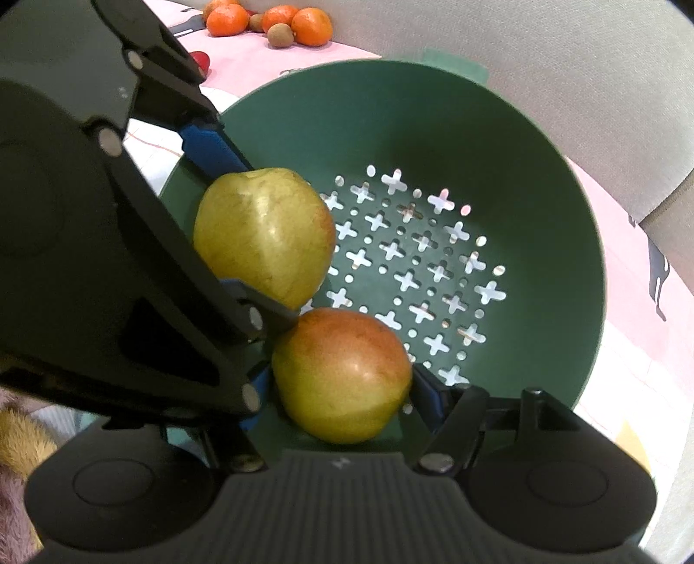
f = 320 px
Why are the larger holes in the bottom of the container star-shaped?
The larger holes are shaped like crosses, not stars.
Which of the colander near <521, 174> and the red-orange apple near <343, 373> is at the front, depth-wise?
The red-orange apple.
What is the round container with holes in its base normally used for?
Rinsing and draining food
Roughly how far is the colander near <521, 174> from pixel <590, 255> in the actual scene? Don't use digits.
Five centimetres.
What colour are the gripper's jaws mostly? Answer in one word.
Black
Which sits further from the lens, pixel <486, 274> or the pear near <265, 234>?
Pixel <486, 274>.
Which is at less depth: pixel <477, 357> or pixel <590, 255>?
Pixel <590, 255>.
